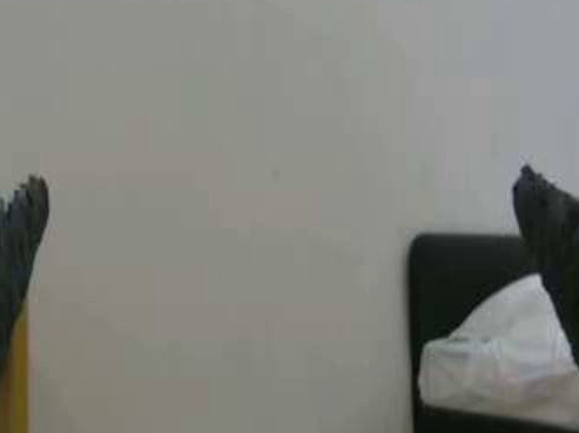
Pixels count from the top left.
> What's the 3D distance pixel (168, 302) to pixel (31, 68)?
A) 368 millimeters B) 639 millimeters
B) 639 millimeters
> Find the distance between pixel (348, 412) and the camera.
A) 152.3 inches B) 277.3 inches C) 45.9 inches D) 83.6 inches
D) 83.6 inches
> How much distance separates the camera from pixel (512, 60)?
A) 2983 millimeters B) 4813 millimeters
A) 2983 millimeters
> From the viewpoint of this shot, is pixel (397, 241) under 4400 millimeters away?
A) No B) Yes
B) Yes
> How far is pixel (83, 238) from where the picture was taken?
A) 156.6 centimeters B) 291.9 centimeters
A) 156.6 centimeters
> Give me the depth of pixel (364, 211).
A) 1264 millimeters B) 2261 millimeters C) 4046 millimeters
B) 2261 millimeters
